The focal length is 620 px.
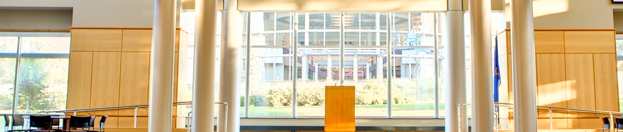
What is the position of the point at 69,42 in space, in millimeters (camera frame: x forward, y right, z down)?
(13787, -5257, -519)

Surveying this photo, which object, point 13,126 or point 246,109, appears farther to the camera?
point 246,109

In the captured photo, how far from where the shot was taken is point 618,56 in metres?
13.6

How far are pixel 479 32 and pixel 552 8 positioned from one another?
458cm

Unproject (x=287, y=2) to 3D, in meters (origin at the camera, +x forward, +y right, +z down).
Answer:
(12.55, -0.47, -1.28)

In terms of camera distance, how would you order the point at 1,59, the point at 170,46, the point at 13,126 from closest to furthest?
the point at 170,46 → the point at 13,126 → the point at 1,59

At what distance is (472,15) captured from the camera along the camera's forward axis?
879 centimetres

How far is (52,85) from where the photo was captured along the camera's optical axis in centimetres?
1414

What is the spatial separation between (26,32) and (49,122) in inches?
178

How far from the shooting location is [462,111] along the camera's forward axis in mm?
12165

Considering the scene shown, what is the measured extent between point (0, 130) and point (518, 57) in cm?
1141

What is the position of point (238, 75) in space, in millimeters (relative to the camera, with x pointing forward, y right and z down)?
(12567, -1471, 198)

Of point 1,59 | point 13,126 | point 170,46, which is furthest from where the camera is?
point 1,59

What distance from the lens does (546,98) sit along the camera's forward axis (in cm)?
1216

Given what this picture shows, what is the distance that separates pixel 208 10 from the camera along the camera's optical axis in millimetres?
9027

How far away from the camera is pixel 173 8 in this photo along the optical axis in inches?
339

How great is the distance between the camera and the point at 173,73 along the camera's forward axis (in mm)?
8668

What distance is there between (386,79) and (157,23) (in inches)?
309

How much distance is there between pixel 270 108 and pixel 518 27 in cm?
834

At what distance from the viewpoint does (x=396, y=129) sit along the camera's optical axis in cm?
1492

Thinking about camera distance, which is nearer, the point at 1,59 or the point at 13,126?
the point at 13,126

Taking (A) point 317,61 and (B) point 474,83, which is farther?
(A) point 317,61

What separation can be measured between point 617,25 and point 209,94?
9160mm
